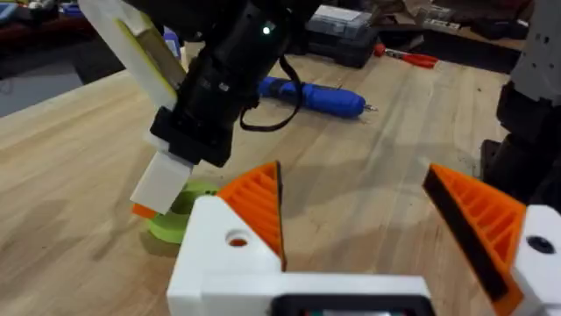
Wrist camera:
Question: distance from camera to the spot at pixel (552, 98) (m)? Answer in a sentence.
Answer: Seen from the camera, the spot at pixel (552, 98) lies at a depth of 0.326 meters.

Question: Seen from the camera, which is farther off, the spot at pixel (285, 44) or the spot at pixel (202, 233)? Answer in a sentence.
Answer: Between the spot at pixel (285, 44) and the spot at pixel (202, 233), the greater distance from the camera belongs to the spot at pixel (285, 44).

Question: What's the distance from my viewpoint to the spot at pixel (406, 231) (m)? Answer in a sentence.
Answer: The range from the camera to the spot at pixel (406, 231) is 0.382 meters.

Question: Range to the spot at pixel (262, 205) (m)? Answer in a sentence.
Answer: Relative to the camera, the spot at pixel (262, 205) sits at a depth of 0.135 meters.

